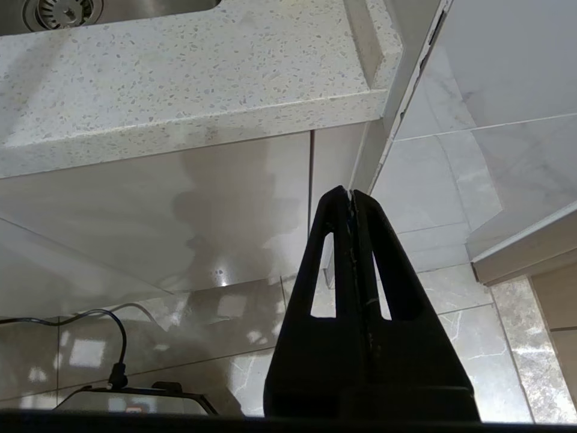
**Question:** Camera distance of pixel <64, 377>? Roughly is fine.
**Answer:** 0.95m

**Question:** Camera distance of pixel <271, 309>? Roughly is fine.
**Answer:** 0.97m

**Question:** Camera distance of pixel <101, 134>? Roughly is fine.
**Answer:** 0.27m

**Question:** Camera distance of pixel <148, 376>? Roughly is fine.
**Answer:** 0.94m

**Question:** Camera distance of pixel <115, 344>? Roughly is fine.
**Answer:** 0.96m

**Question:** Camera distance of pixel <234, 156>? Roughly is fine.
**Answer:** 0.34m

